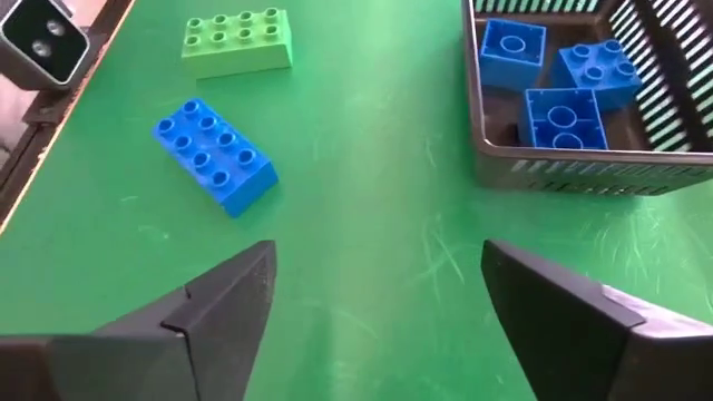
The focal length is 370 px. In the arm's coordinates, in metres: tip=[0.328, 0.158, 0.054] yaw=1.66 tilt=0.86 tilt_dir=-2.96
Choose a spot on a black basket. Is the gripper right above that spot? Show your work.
Black basket: at (657, 159)
Where the gripper would land: (395, 307)
Offset right in the picture ≈ 0.095 m
Offset up in the picture ≈ 0.038 m
Picture right, in the arm's axes = (cos(yaw), sin(yaw)) = (cos(1.66), sin(1.66)) = (-0.089, 0.996)
Picture up, in the arm's axes = (-sin(yaw), cos(yaw)) = (-0.996, -0.089)
Move = offset right * picture right + offset up * picture up = 0.095 * (-0.089, 0.996) + 0.038 * (-0.996, -0.089) = (-0.046, 0.091) m
Goal = tip + move = (0.328, 0.158) + (-0.046, 0.091) = (0.282, 0.249) m
Distance to move = sqrt((-0.046)^2 + 0.091^2) = 0.102 m
Lined up (within 0.02 m)? 0.102 >= 0.02, so no
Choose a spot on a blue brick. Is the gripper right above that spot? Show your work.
Blue brick: at (595, 67)
Where the gripper would land: (395, 307)
Offset right in the picture ≈ 0.107 m
Offset up in the picture ≈ 0.111 m
Picture right, in the arm's axes = (cos(yaw), sin(yaw)) = (cos(1.66), sin(1.66)) = (-0.089, 0.996)
Picture up, in the arm's axes = (-sin(yaw), cos(yaw)) = (-0.996, -0.089)
Move = offset right * picture right + offset up * picture up = 0.107 * (-0.089, 0.996) + 0.111 * (-0.996, -0.089) = (-0.120, 0.097) m
Goal = tip + move = (0.328, 0.158) + (-0.120, 0.097) = (0.208, 0.255) m
Distance to move = sqrt((-0.120)^2 + 0.097^2) = 0.154 m
Lined up (within 0.02 m)? 0.154 >= 0.02, so no
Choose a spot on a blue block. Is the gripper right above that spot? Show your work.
Blue block: at (224, 162)
Where the gripper would land: (395, 307)
Offset right in the picture ≈ -0.079 m
Offset up in the picture ≈ 0.066 m
Picture right, in the arm's axes = (cos(yaw), sin(yaw)) = (cos(1.66), sin(1.66)) = (-0.089, 0.996)
Picture up, in the arm's axes = (-sin(yaw), cos(yaw)) = (-0.996, -0.089)
Move = offset right * picture right + offset up * picture up = -0.079 * (-0.089, 0.996) + 0.066 * (-0.996, -0.089) = (-0.059, -0.085) m
Goal = tip + move = (0.328, 0.158) + (-0.059, -0.085) = (0.269, 0.073) m
Distance to move = sqrt((-0.059)^2 + (-0.085)^2) = 0.103 m
Lined up (within 0.02 m)? 0.103 >= 0.02, so no
